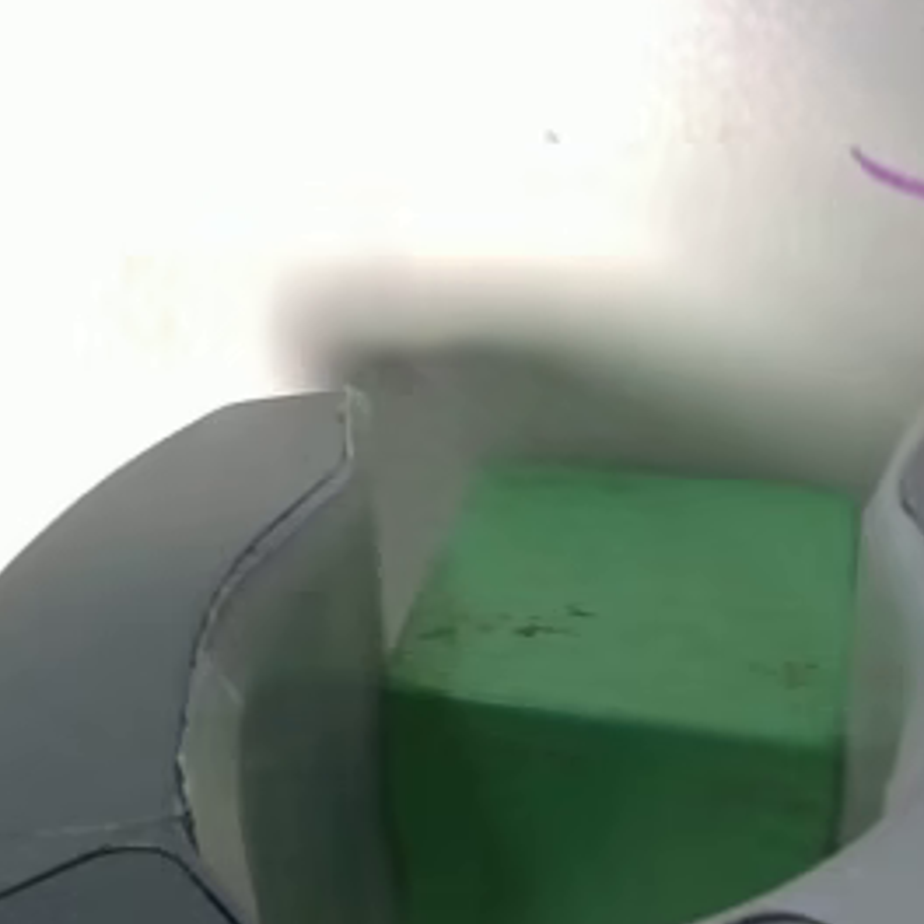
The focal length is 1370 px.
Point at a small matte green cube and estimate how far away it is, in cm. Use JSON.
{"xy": [617, 666], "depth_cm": 12.0}
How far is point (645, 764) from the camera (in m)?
0.12
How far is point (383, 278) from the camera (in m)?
0.15
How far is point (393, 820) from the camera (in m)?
0.13
